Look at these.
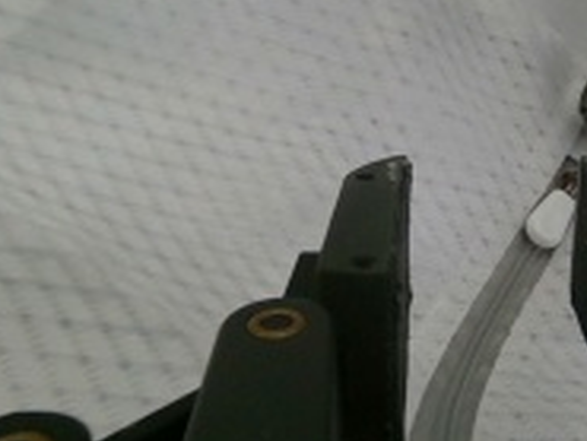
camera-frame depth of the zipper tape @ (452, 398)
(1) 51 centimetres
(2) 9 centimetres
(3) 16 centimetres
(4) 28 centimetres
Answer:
(3)
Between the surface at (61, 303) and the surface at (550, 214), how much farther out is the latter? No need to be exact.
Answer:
3 centimetres
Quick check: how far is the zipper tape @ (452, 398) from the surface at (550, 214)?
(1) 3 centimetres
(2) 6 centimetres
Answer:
(2)
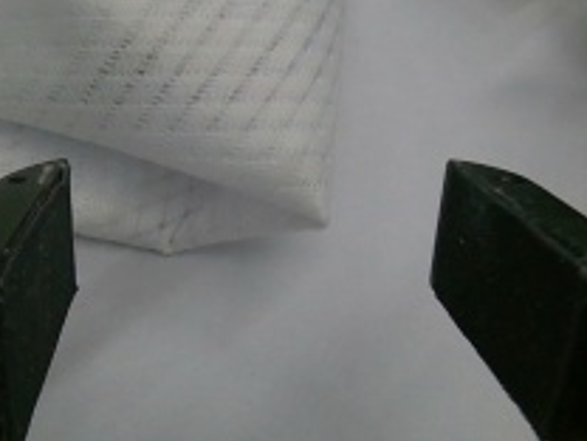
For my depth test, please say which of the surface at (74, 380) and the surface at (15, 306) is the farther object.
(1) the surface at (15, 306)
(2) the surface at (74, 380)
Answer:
(2)
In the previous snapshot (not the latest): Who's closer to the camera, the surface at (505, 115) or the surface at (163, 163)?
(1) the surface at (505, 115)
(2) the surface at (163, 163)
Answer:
(2)
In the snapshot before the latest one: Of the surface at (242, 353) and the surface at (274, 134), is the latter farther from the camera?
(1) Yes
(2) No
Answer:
(1)
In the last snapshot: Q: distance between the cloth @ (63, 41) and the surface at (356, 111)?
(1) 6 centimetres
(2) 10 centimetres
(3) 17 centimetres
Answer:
(2)
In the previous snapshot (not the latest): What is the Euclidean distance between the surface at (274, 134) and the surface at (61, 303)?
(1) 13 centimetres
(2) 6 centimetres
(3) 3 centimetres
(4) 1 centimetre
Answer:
(2)
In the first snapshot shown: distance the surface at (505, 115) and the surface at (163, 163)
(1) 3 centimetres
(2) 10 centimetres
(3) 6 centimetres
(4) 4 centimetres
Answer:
(2)
